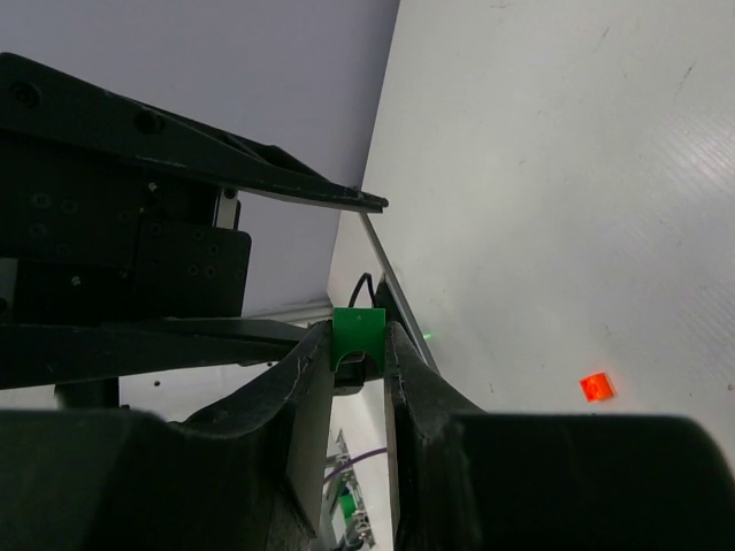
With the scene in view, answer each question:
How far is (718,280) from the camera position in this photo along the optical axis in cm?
22.4

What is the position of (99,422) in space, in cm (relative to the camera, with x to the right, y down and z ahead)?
(-2.0, 1.1, 3.4)

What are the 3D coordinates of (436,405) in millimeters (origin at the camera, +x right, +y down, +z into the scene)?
(12, 23, 80)

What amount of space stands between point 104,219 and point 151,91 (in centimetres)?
48.2

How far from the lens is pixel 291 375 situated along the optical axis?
3.76 inches

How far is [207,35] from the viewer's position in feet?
1.75

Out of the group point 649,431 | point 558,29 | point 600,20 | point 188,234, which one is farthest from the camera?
point 558,29

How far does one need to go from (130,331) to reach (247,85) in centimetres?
52.3

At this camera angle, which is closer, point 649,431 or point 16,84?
point 649,431

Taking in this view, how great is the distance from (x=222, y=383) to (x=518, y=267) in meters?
0.34

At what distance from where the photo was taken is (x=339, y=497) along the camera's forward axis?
1036mm

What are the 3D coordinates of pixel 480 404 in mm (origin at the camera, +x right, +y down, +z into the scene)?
(115, 131, 457)

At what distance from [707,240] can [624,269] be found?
0.05 meters

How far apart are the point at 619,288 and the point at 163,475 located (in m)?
0.30

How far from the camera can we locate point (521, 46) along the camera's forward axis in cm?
33.9

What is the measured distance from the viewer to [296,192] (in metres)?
0.15

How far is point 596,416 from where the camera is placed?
3.3 centimetres

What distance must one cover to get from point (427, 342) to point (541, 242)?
0.807ft

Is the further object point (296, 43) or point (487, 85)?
point (296, 43)

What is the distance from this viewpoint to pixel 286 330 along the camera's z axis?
0.561 feet

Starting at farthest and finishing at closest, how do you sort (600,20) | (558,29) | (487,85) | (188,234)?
(487,85), (558,29), (600,20), (188,234)

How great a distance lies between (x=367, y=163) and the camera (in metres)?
0.68

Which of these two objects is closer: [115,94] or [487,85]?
[115,94]
